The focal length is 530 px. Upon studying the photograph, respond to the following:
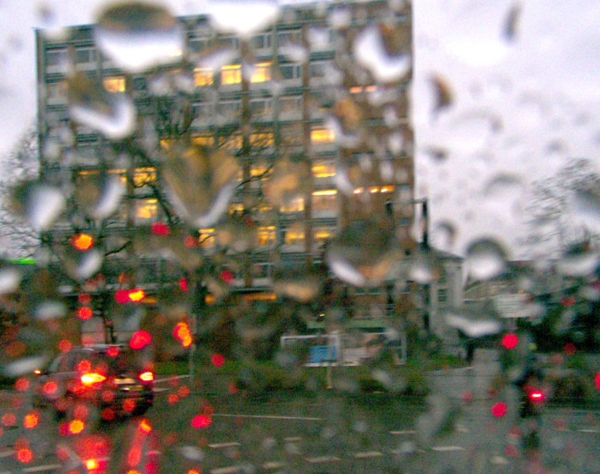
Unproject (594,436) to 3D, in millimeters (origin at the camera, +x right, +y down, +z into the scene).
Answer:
(5202, 3429, 8678)

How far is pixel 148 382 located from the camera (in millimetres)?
11875

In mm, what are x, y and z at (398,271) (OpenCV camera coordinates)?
(6638, 2425, 35372)

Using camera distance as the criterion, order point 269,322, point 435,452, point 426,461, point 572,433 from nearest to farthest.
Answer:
point 426,461 < point 435,452 < point 572,433 < point 269,322

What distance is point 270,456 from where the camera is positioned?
7.32 metres

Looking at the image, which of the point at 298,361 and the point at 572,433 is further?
the point at 298,361

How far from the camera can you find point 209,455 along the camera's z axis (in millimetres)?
7465

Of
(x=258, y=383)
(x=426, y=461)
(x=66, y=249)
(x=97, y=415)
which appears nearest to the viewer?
(x=426, y=461)

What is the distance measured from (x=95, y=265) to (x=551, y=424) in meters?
26.9

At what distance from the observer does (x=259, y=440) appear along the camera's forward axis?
876 cm

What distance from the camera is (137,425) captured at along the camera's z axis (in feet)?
37.1

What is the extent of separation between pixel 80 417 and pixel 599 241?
44.2 m

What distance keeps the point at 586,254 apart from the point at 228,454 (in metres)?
46.3

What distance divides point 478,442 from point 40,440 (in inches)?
319

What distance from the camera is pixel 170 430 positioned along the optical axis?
10.3 meters

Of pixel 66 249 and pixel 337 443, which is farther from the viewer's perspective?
pixel 66 249

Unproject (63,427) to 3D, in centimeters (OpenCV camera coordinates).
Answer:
(-507, 399, 1071)

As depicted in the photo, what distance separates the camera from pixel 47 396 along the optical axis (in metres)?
12.2

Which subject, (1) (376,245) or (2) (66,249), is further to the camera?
(1) (376,245)

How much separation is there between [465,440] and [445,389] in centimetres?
1033

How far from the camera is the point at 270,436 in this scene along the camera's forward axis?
9.14 meters

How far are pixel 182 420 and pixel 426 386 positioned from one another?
957cm

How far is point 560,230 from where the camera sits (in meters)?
47.5
